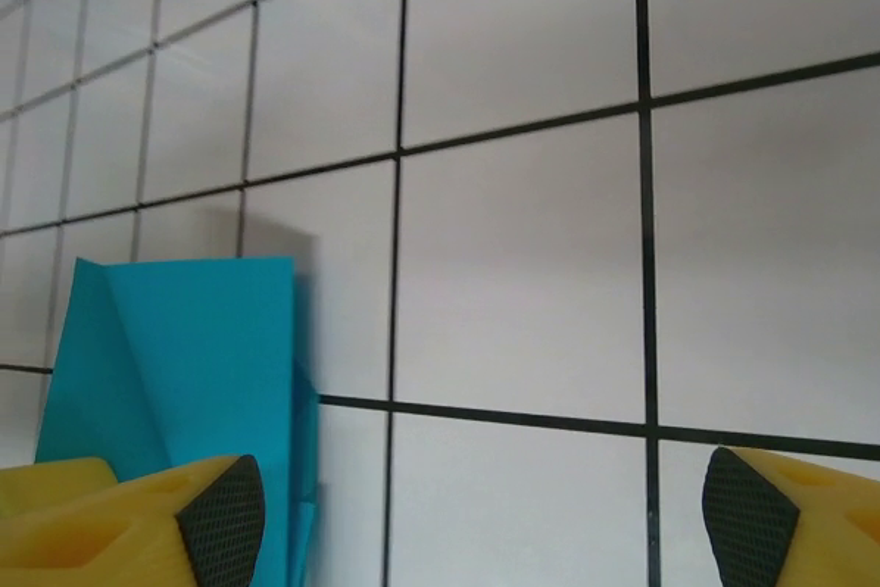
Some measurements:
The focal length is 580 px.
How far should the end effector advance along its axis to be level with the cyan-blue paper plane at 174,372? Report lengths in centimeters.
12.8 cm
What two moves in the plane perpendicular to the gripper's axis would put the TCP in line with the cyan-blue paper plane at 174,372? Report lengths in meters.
0.126 m to the left and 0.074 m down
